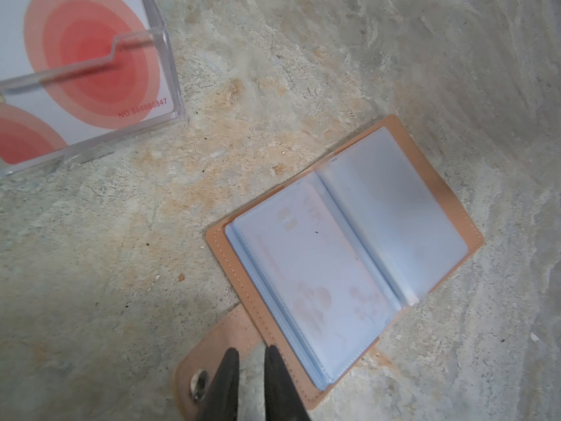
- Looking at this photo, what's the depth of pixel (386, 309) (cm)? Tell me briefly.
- The distance between the lens and pixel (386, 309) is 14.5 cm.
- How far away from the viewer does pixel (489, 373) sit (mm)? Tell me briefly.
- Measured from the camera, pixel (489, 373) is 159 mm away.
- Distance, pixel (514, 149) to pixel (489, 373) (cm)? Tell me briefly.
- As the crow flies, pixel (514, 149) to pixel (489, 373) is 17.6 cm.
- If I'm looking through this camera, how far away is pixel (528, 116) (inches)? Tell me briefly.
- The distance from the camera to pixel (528, 116) is 10.0 in.
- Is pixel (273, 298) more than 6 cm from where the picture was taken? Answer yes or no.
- Yes
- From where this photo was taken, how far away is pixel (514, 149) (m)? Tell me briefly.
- The distance between the lens and pixel (514, 149) is 0.233 m.
